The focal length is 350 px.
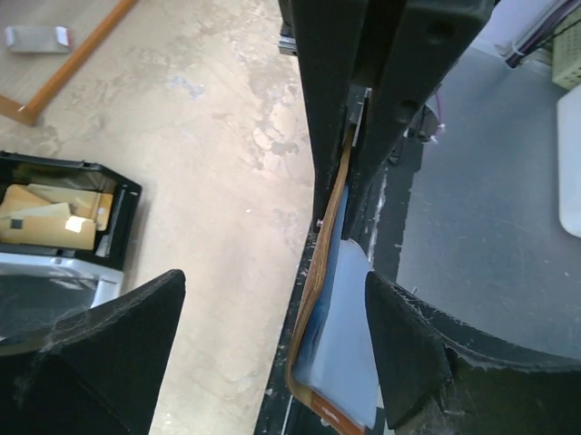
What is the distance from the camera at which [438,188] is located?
2.022ft

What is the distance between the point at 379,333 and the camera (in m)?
0.111

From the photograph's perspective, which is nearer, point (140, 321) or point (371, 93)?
point (140, 321)

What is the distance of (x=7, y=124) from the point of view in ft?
1.660

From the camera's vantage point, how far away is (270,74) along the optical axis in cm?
63.6

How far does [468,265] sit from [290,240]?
0.298 meters

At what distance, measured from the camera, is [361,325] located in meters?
0.201

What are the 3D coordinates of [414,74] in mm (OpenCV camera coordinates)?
(37, -46, 110)

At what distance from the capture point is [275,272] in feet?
1.684

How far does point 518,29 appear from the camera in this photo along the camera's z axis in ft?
2.447

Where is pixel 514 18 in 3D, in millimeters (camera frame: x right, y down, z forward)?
(457, -422, 728)

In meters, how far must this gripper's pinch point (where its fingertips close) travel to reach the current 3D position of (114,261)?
0.357

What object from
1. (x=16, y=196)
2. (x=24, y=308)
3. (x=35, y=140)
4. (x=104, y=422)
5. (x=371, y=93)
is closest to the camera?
(x=104, y=422)

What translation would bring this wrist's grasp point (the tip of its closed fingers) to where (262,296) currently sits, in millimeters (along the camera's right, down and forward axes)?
(-37, 82, 349)

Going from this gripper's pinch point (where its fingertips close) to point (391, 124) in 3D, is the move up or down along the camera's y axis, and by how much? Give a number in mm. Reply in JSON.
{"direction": "up", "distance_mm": 60}

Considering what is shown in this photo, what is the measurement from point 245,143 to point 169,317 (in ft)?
1.587

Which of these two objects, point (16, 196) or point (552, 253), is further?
point (552, 253)

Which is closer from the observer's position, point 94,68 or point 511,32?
point 94,68

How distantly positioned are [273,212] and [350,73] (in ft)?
1.422

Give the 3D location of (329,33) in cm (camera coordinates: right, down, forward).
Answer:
(1.0, -5.5, 10.3)

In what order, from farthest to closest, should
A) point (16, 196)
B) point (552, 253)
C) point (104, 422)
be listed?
point (552, 253)
point (16, 196)
point (104, 422)

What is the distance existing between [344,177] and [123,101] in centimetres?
53.2

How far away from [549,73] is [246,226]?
2.558 feet

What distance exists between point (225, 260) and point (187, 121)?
23.8cm

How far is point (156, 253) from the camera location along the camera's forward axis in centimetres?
48.7

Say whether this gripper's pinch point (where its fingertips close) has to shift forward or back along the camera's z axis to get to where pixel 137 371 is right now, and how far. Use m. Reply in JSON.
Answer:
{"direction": "back", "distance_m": 0.053}

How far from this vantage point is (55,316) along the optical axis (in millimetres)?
421
